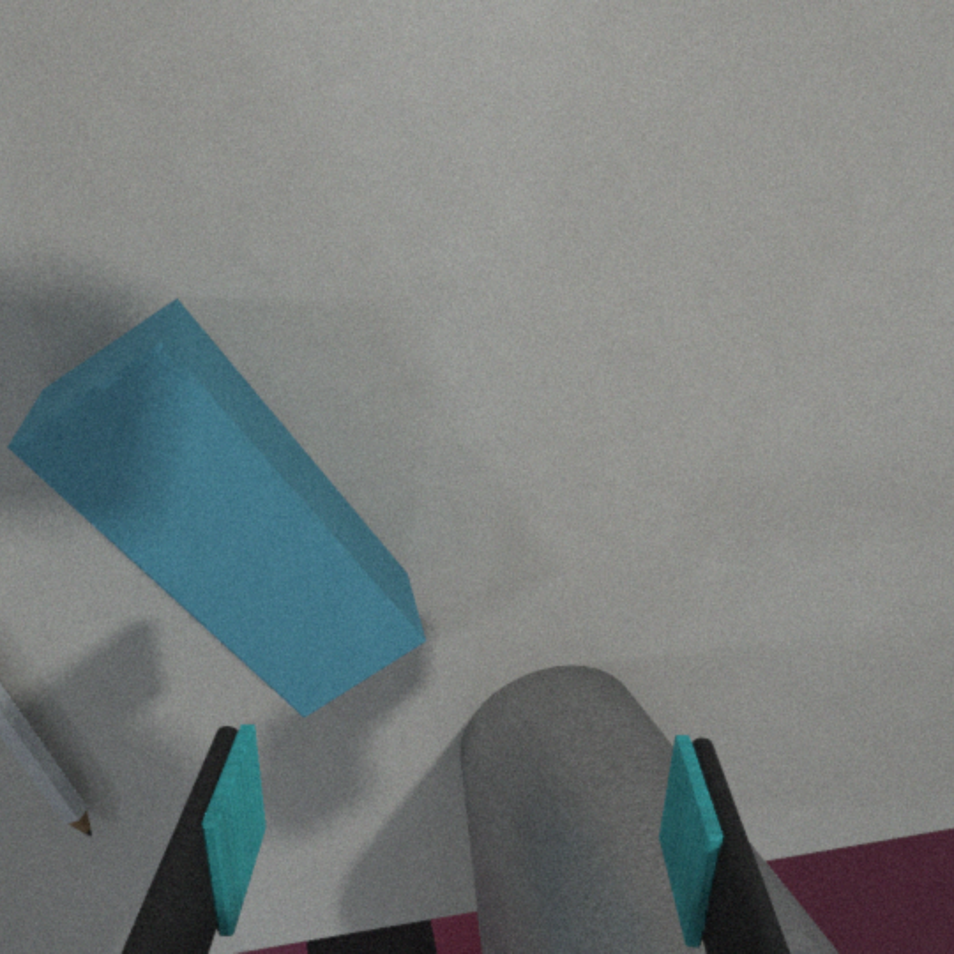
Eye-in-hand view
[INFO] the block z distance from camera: 6.2 inches
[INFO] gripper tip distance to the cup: 3.0 inches
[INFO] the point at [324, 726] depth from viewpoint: 9.1 inches
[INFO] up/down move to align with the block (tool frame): up: 0.9 inches
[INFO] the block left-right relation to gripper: left
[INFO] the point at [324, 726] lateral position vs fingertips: left: 1.6 inches
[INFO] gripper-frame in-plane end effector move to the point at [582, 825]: right: 1.0 inches, down: 2.2 inches
